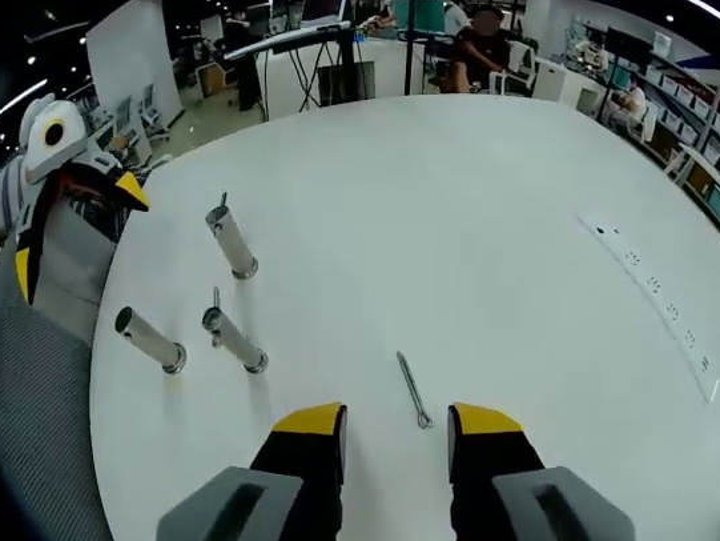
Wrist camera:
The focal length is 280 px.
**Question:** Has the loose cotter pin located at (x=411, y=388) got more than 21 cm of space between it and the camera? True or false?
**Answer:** false

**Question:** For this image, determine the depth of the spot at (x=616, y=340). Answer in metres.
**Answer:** about 0.155 m

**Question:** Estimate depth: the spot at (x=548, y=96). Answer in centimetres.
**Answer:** about 219.7 cm

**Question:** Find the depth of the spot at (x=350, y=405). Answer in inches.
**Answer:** about 6.1 in

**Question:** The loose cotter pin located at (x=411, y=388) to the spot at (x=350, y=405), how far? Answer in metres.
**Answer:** about 0.038 m

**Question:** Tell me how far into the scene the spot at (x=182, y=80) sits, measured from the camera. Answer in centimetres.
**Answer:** about 343.9 cm

